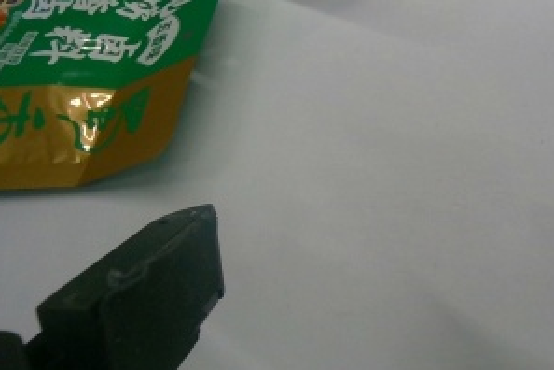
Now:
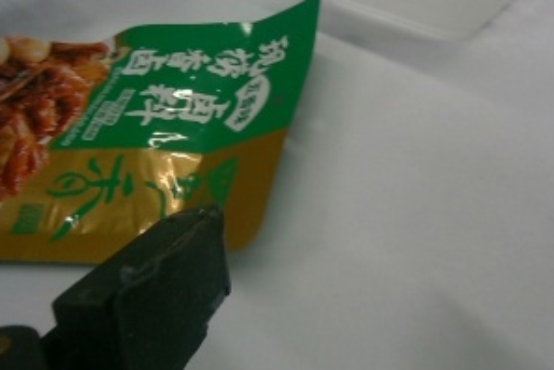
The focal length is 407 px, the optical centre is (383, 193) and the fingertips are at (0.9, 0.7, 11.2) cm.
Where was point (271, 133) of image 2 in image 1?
[179, 64]
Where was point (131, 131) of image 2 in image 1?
[38, 70]
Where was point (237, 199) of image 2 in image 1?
[149, 123]
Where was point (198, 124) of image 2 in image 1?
[109, 62]
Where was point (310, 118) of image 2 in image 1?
[223, 57]
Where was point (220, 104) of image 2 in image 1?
[131, 44]
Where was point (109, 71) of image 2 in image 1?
[7, 16]
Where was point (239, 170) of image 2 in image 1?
[151, 98]
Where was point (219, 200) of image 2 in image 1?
[133, 125]
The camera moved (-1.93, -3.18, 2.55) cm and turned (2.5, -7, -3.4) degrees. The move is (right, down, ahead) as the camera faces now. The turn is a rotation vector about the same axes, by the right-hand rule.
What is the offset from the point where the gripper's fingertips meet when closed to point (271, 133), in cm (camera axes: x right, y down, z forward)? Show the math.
In image 1: (179, 64)
Lens distortion: small
Without the rotation = (179, 64) rotated by (-2.5, 7, 3.4) degrees = (247, 79)
Disparity in y = 79 - 133 = -54 px
Pixels from centre = 79 - 193 = -114 px
Depth = (focal length * move down - pixels from centre * move ahead) / disparity = (407 * (-3.18) - (-114) * 2.55) / (-54) = (-1294.26 - (-290.7)) / (-54) = -1003.56 / (-54) = 18.6 cm
Right of the camera = (x - centre x) * depth / focal length = (271 - 383) * 18.6 / 407 = -5.1 cm
Down from the camera = (y - centre y) * depth / focal length = (133 - 193) * 18.6 / 407 = -2.7 cm
Offset = (right, down, depth) - fingertips = (-5.1, -2.7, 18.6) - (0.9, 0.7, 11.2) = (-6.0, -3.4, 7.4) cm
Between the fingers? no
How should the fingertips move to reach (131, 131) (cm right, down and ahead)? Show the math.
In image 1: (38, 70)
Lens distortion: small
Without the rotation = (38, 70) rotated by (-2.5, 7, 3.4) degrees = (126, 82)
Disparity in y = 82 - 131 = -49 px
Pixels from centre = 82 - 193 = -111 px
Depth = (focal length * move down - pixels from centre * move ahead) / disparity = (407 * (-3.18) - (-111) * 2.55) / (-49) = (-1294.26 - (-283.05)) / (-49) = -1011.21 / (-49) = 20.6 cm
Right of the camera ≈ -12.9 cm
Down from the camera ≈ -3.2 cm
Offset = (right, down, depth) - fingertips = (-12.9, -3.2, 20.6) - (0.9, 0.7, 11.2) = (-13.8, -3.9, 9.4) cm
Between the fingers? no
